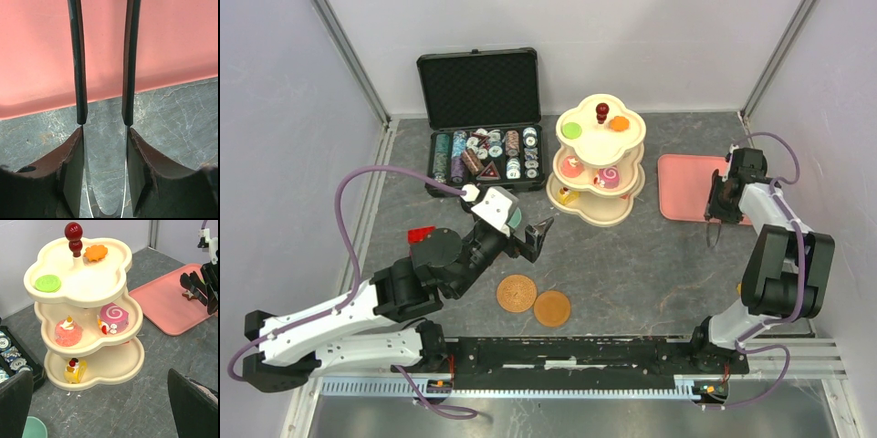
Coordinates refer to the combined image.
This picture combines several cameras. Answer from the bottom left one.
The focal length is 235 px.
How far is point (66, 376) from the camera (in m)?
0.53
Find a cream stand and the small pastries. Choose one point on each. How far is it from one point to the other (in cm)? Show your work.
Cream stand: at (85, 319), depth ~ 48.5 cm
Small pastries: at (113, 319), depth ~ 45.7 cm
Gap across the image ~ 5.6 cm
Depth gap = 48.5 - 45.7 = 2.8 cm
Total distance = sqrt(gap across the image**2 + depth gap**2) = sqrt(5.6**2 + 2.8**2) = 6.3 cm
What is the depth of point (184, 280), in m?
0.61
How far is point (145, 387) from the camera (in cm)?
53.1
